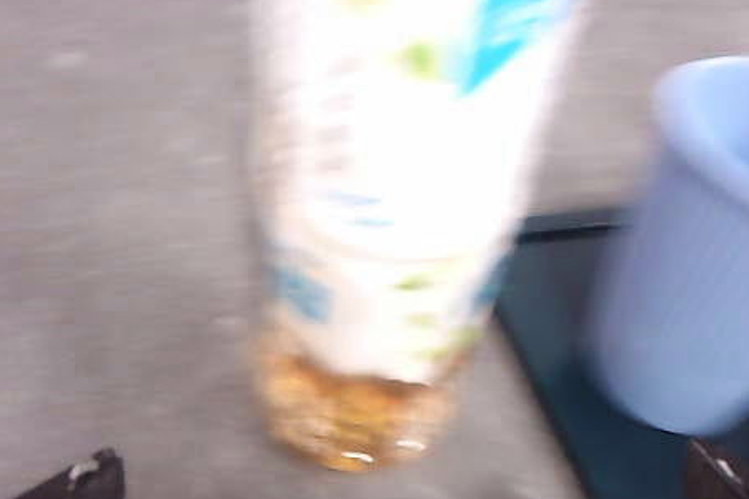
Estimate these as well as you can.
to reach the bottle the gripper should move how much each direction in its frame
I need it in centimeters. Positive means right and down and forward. 0.1, -7.0, 3.1
